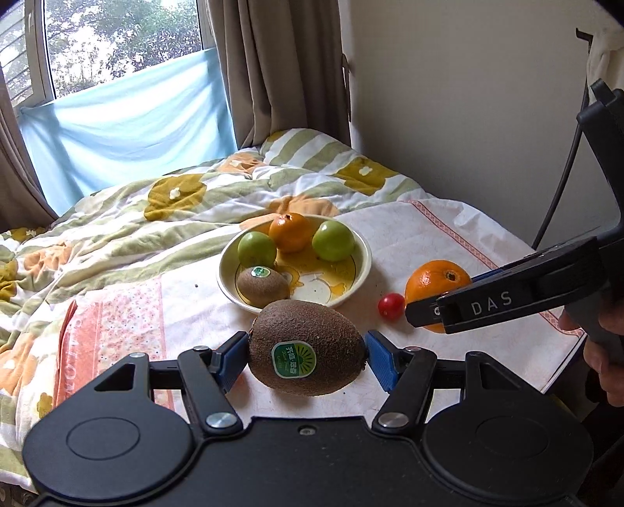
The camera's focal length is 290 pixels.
**Question:** Can I get the width of the brown kiwi?
**Answer:** 5.4 centimeters

**Question:** What is the distance between the camera and the brown kiwi?
**Answer:** 12.5 centimeters

